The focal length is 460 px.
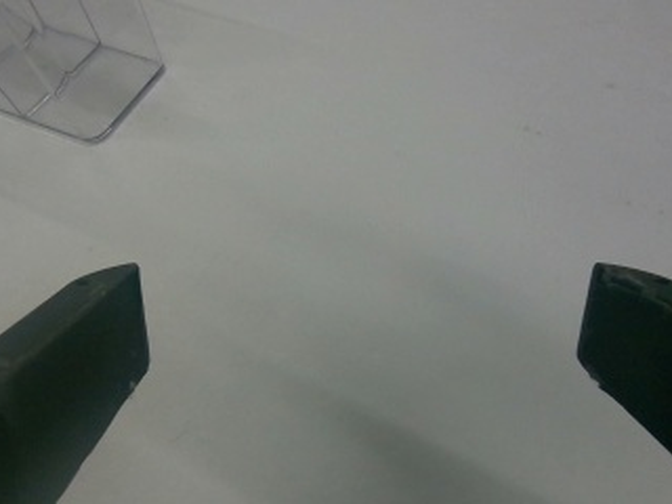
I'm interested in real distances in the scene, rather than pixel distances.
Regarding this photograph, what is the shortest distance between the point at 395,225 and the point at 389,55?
0.101 metres

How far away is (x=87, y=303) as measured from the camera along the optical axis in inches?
2.77

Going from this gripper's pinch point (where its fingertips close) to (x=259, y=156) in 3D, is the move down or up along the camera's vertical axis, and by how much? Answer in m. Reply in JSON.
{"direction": "up", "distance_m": 0.049}

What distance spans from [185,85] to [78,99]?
0.173 feet

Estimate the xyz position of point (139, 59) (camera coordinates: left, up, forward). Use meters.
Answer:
(0.102, 0.100, 0.232)

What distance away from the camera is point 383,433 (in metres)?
0.146

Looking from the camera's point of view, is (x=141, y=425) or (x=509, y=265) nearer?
(x=141, y=425)

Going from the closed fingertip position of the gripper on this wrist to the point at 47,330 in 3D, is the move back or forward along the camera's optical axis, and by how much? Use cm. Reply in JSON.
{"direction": "back", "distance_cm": 5.0}

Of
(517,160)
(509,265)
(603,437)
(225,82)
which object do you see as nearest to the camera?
(603,437)

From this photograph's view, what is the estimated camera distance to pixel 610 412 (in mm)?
149

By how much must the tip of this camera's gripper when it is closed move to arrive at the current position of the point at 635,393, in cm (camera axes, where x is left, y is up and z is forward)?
(-4.7, -1.8, -3.2)

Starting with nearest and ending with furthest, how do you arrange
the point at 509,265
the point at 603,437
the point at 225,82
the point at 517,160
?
the point at 603,437, the point at 509,265, the point at 517,160, the point at 225,82

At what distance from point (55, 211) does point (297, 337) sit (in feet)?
0.387

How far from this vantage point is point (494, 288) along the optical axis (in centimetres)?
16.9

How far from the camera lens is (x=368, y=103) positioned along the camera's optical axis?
8.46 inches

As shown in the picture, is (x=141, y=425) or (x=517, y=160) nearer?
(x=141, y=425)

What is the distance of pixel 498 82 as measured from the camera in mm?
220

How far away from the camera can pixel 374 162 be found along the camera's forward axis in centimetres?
19.8

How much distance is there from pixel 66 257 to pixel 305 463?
122 mm

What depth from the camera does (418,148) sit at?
0.202 m

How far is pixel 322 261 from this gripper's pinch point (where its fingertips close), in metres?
0.063

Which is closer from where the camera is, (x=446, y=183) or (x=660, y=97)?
(x=446, y=183)

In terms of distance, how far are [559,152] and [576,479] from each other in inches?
5.08

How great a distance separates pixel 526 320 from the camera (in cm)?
16.4

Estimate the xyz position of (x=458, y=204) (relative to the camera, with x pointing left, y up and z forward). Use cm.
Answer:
(-5.0, 1.9, 18.7)

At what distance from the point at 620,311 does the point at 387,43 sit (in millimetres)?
196

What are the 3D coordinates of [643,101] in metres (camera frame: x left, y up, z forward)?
(-0.140, 0.069, 0.213)
